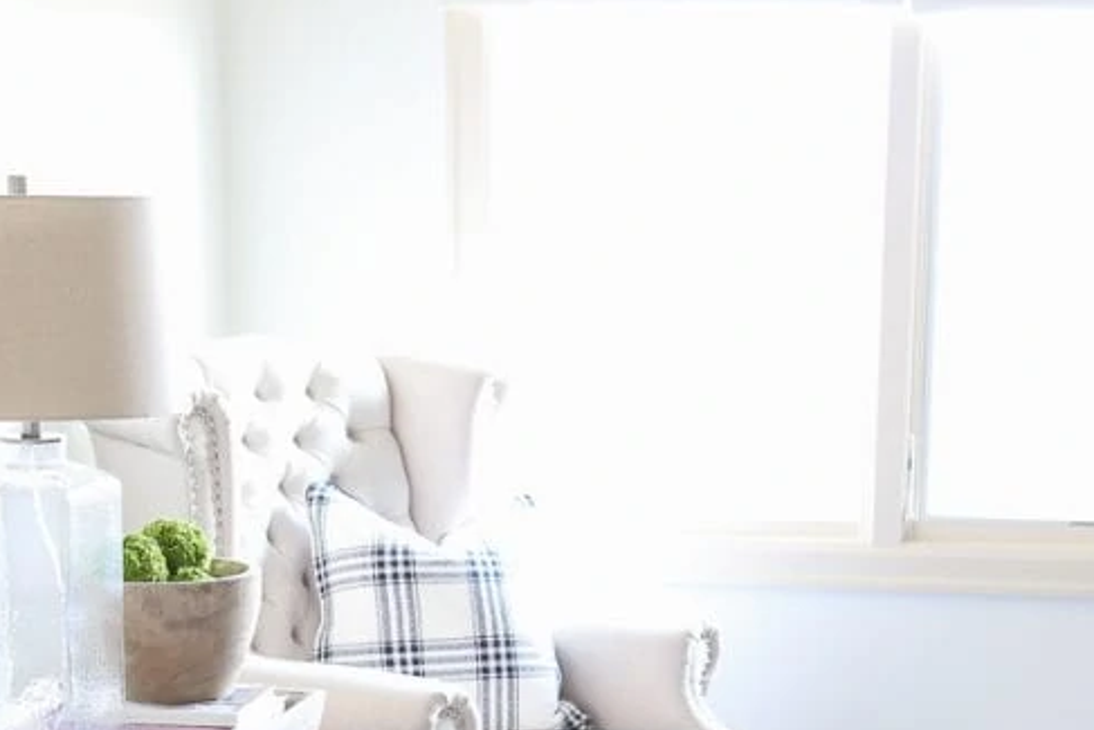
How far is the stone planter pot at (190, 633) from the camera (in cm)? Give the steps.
Endpoints: (214, 561), (214, 701)
Actual span ≈ 18.1 cm
Span in pixels = 701 − 561 = 140 px
Focal length ≈ 2480 px
Distance = focal length × actual span ÷ span in pixels = 2480 × 18.1 ÷ 140 = 320.6 cm
